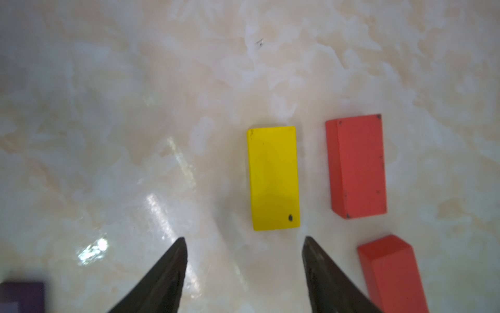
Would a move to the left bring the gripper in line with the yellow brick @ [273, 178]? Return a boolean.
false
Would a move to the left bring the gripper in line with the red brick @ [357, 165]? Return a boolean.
false
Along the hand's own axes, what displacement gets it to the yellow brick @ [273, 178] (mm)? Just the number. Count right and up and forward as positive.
(17, 26, 25)
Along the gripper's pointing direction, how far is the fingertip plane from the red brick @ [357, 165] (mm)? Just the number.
31
